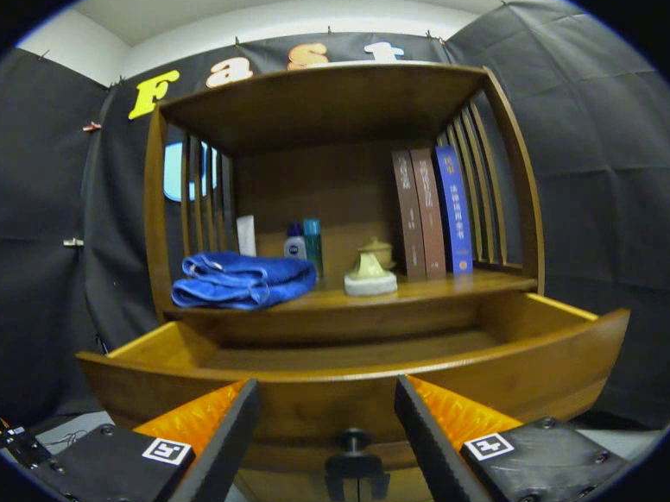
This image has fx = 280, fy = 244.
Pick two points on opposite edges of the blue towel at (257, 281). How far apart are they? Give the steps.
Actual span ≈ 20.1 cm
Opposite edges: (188, 278), (315, 284)
Span in the image = √((315 − 188)² + (284 − 278)²) = 127 px
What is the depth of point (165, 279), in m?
0.366
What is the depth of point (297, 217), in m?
0.677
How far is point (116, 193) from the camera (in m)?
0.996
